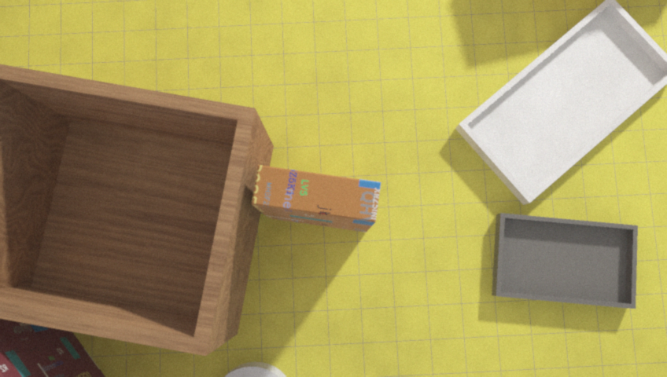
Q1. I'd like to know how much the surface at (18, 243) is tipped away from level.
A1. approx. 90 degrees

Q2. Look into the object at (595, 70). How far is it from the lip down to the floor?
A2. approx. 0.009 metres

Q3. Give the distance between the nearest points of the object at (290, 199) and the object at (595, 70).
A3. approx. 0.074 metres

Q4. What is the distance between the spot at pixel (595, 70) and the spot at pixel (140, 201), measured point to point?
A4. approx. 0.307 metres

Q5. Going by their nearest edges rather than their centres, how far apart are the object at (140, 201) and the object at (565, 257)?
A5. approx. 0.150 metres

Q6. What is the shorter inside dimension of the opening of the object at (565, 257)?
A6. approx. 0.046 metres

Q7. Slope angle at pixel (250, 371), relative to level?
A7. approx. 0 degrees

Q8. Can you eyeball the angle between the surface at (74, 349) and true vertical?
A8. approx. 0 degrees

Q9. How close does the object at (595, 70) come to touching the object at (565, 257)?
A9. approx. 0.008 metres

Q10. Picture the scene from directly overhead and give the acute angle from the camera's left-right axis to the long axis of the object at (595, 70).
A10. approx. 40 degrees

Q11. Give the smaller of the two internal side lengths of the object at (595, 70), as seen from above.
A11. approx. 0.059 metres

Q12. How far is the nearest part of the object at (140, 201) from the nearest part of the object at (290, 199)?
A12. approx. 0.006 metres

